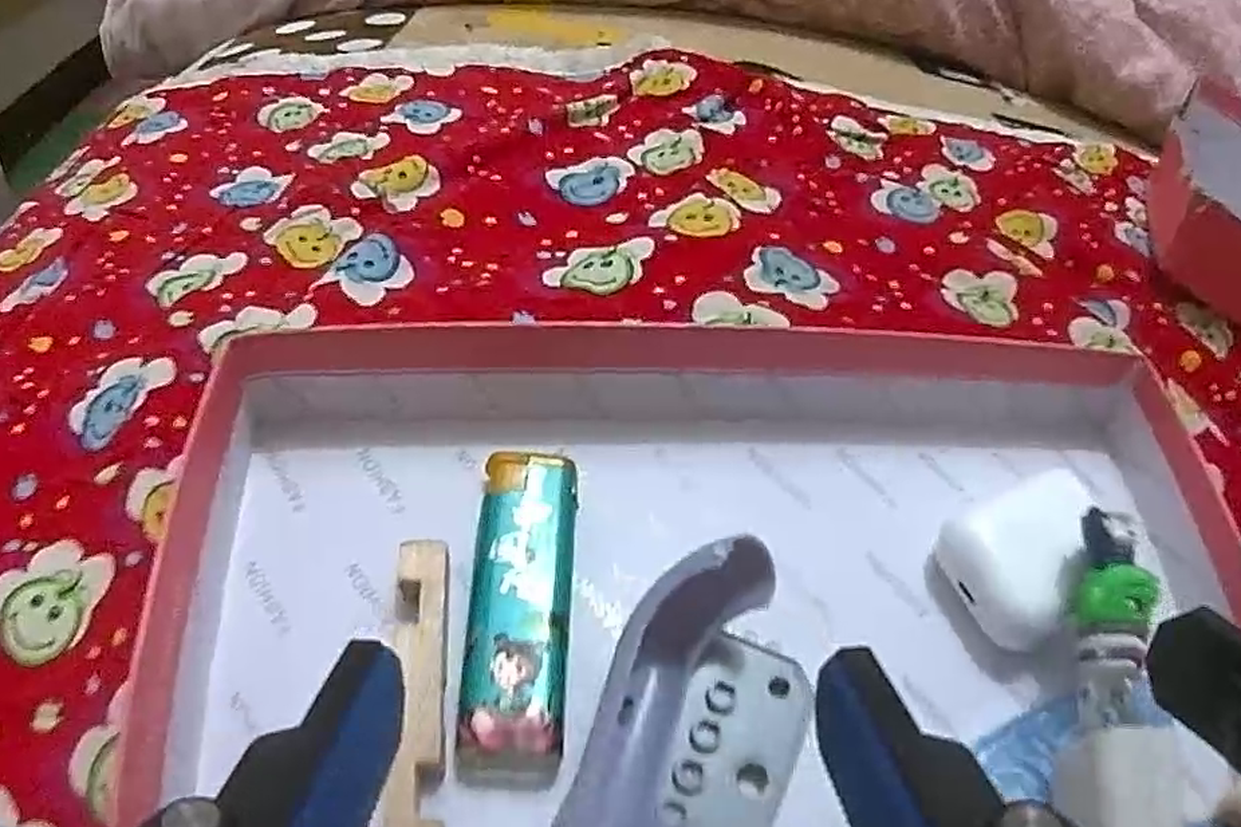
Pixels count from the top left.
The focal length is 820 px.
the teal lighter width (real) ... 2.2 cm
